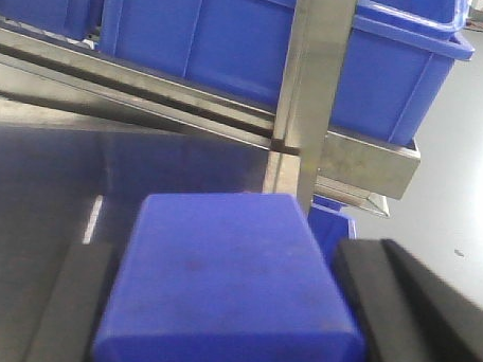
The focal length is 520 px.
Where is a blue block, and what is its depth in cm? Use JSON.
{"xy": [227, 312], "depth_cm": 8.2}
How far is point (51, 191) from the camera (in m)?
0.507
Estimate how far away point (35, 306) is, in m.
0.090
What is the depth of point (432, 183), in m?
2.029
